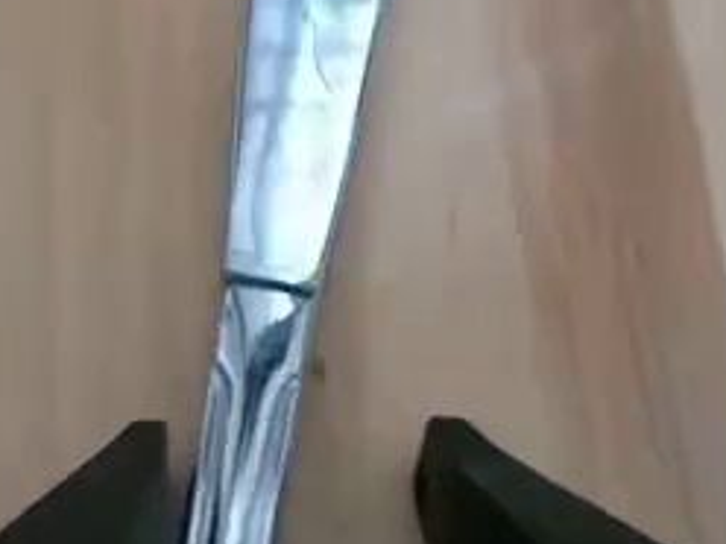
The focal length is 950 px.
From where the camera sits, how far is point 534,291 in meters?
0.091

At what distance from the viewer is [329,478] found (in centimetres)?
8.3

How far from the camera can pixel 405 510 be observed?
8.2 cm

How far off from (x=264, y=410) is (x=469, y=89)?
0.137 feet

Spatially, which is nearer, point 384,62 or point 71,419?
point 71,419

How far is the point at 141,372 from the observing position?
0.084 m

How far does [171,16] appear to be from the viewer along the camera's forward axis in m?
0.101

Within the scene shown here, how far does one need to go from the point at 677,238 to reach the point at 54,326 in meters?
0.059

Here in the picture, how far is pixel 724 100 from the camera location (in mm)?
104

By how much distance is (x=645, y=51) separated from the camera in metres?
0.106

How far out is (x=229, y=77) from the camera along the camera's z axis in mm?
99

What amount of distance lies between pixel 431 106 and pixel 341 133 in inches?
0.46

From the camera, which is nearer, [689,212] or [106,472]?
[106,472]

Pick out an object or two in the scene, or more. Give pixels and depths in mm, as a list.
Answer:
- shiny table knife [302,30]: 97 mm

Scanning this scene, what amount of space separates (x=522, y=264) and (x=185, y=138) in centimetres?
3.5

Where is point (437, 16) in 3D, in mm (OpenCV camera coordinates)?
(8, -28, 106)

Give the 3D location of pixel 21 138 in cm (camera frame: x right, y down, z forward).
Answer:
(-3.5, -1.4, 9.2)

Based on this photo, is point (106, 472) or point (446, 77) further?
point (446, 77)
